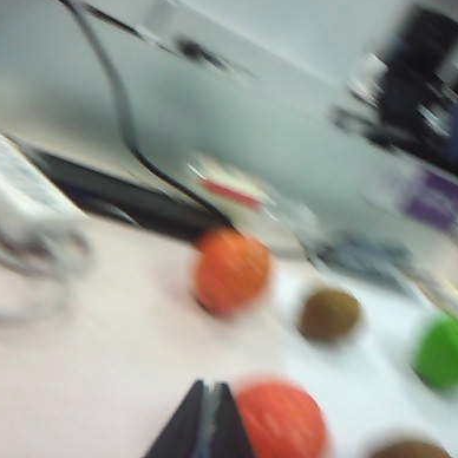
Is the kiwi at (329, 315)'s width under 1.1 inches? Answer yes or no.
no
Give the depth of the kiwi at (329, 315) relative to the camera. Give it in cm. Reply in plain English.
Looking through the camera, the kiwi at (329, 315) is about 51.2 centimetres away.
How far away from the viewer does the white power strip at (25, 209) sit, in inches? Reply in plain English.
Looking through the camera, the white power strip at (25, 209) is about 16.5 inches away.
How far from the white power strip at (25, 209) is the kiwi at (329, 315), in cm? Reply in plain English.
The distance from the kiwi at (329, 315) to the white power strip at (25, 209) is 28.7 centimetres.
